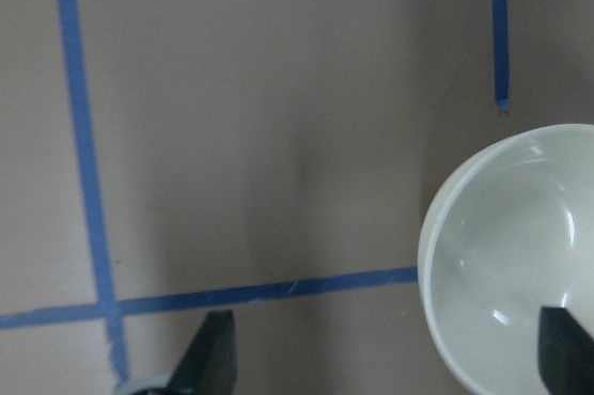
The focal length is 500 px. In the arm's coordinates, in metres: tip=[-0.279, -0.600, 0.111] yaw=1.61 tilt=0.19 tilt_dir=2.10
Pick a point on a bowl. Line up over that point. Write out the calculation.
Bowl: at (563, 214)
Spot straight below the gripper: (330, 233)
Gap right in the image ≈ 0.146 m
Gap up in the image ≈ 0.005 m
Image right, in the arm's axes = (cos(yaw), sin(yaw)) = (cos(1.61), sin(1.61)) = (-0.039, 0.999)
Image up, in the arm's axes = (-sin(yaw), cos(yaw)) = (-0.999, -0.039)
Move = gap right × image right + gap up × image up = 0.146 × (-0.039, 0.999) + 0.005 × (-0.999, -0.039) = (-0.011, 0.146) m
Goal = tip + move = (-0.279, -0.600) + (-0.011, 0.146) = (-0.290, -0.454) m
Length of the move = √((-0.011)² + 0.146²) = 0.146 m
Lined up before the move (within 0.02 m)? 0.146 ≥ 0.02, so no
